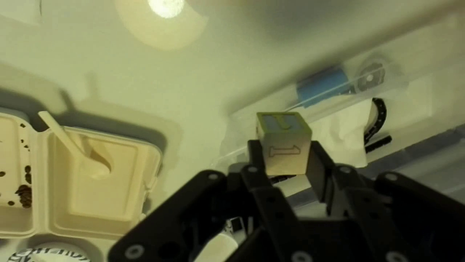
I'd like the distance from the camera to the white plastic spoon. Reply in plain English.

From the lens, the white plastic spoon is about 16 inches away.

